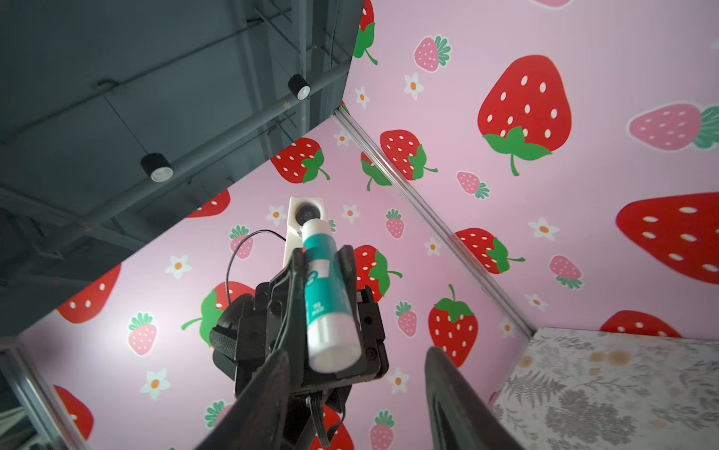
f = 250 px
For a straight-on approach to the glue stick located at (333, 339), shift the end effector 1 centimeter to the left and 0 centimeters up.
